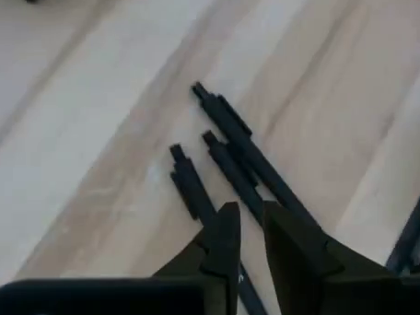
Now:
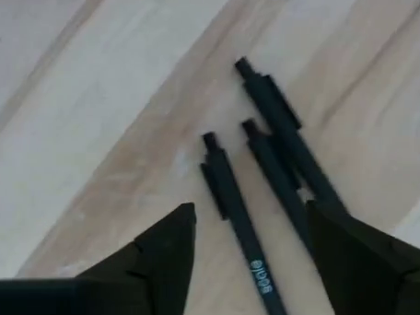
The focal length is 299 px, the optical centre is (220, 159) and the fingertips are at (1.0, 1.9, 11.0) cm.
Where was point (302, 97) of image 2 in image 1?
[250, 109]
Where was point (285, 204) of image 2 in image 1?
[246, 201]
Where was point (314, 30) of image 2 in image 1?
[254, 57]
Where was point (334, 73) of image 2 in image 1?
[273, 88]
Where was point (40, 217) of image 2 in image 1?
[26, 235]
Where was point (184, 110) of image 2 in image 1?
[153, 129]
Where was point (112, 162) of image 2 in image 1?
[93, 178]
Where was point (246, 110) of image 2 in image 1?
[204, 124]
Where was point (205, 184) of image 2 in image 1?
[175, 190]
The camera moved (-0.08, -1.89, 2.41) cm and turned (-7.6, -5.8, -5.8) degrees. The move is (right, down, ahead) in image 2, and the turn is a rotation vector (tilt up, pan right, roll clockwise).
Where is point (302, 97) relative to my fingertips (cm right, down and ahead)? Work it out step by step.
Match in image 1: (250, 109)
Lens distortion: small
With the camera's turn undone = (250, 109) rotated by (7.6, 5.8, 5.8) degrees = (290, 71)
Shift in y = 71 - 97 = -26 px
Pixels from centre = 71 - 159 = -88 px
Depth = (focal length * move down - pixels from centre * move ahead) / shift = (299 * (-1.89) - (-88) * 2.41) / (-26) = (-565.11 - (-212.08)) / (-26) = -353.03 / (-26) = 13.6 cm
Right of the camera = (x - centre x) * depth / focal length = (302 - 220) * 13.6 / 299 = 3.7 cm
Down from the camera = (y - centre y) * depth / focal length = (97 - 159) * 13.6 / 299 = -2.8 cm
From the fingertips = (right, down, depth) - fingertips = (3.7, -2.8, 13.6) - (1.0, 1.9, 11.0) = (2.7, -4.7, 2.6) cm
Between the fingers? no
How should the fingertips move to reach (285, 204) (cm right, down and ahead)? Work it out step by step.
Match in image 1: (246, 201)
Lens distortion: small
With the camera's turn undone = (246, 201) rotated by (7.6, 5.8, 5.8) degrees = (274, 165)
Shift in y = 165 - 204 = -39 px
Pixels from centre = 165 - 159 = 6 px
Depth = (focal length * move down - pixels from centre * move ahead) / shift = (299 * (-1.89) - 6 * 2.41) / (-39) = (-565.11 - 14.46) / (-39) = -579.57 / (-39) = 14.9 cm
Right of the camera = (x - centre x) * depth / focal length = (285 - 220) * 14.9 / 299 = 3.2 cm
Down from the camera = (y - centre y) * depth / focal length = (204 - 159) * 14.9 / 299 = 2.2 cm
From the fingertips = (right, down, depth) - fingertips = (3.2, 2.2, 14.9) - (1.0, 1.9, 11.0) = (2.2, 0.3, 3.9) cm
Between the fingers? no
